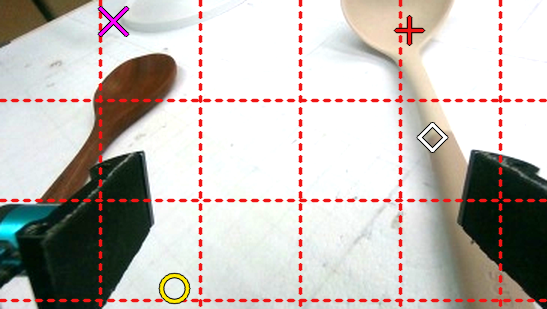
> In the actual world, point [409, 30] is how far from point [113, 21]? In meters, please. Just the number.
0.406
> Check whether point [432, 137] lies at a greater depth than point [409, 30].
No
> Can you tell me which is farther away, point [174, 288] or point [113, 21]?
point [113, 21]
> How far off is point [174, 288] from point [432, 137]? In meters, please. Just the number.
0.158
